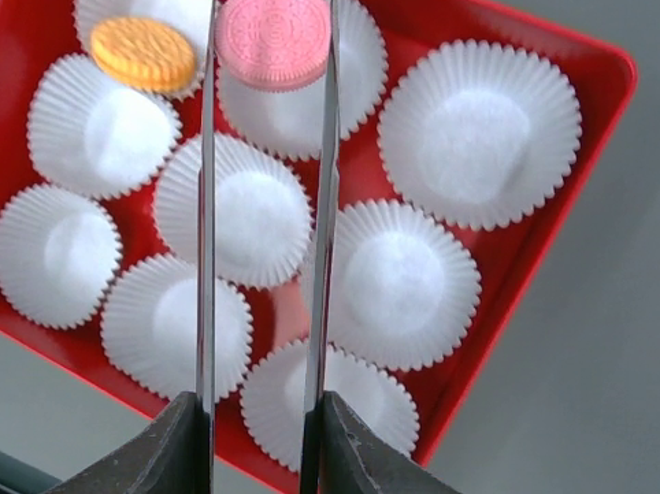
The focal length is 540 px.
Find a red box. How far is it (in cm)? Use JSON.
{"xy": [32, 33], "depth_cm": 24.8}
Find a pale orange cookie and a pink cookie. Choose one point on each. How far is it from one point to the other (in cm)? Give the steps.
Pale orange cookie: pixel (144, 54), depth ≈ 24.2 cm
Pink cookie: pixel (271, 37), depth ≈ 11.6 cm
Gap in the image plane ≈ 8.5 cm
Depth gap = 24.2 - 11.6 = 12.6 cm
Total distance = √(gap in the image plane² + depth gap²) = √(8.5² + 12.6²) = 15.2 cm
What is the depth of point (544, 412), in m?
0.250
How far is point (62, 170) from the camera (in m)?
0.273
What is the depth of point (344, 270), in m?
0.239
